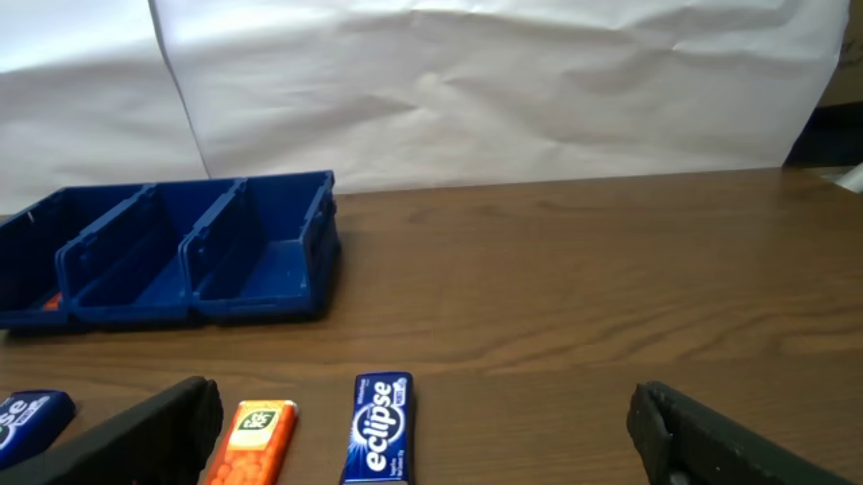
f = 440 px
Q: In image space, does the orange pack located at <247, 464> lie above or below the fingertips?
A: The orange pack located at <247, 464> appears below the fingertips in the image.
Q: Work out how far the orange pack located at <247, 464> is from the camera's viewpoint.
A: Roughly 25.1 cm from the viewpoint.
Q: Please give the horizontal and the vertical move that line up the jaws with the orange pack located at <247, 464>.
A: 10.6 cm left and 15.5 cm down should do it.
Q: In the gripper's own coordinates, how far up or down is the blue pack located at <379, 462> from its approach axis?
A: Around 14.5 cm down, I think.
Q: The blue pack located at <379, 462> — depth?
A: Depth: 24.1 cm.
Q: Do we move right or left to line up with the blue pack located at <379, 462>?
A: Left for the blue pack located at <379, 462>.
